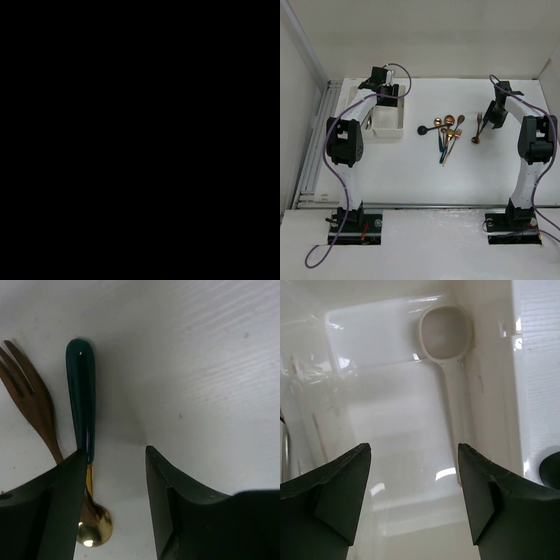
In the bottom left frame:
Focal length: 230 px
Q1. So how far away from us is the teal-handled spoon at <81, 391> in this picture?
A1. Looks like 0.13 m.

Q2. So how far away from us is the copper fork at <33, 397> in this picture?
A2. Looks like 0.14 m.

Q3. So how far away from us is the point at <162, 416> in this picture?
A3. Looks like 0.15 m.

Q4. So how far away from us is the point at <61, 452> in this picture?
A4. Looks like 0.17 m.

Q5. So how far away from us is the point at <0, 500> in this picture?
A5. Looks like 0.07 m.

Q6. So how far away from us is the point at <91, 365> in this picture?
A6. Looks like 0.13 m.

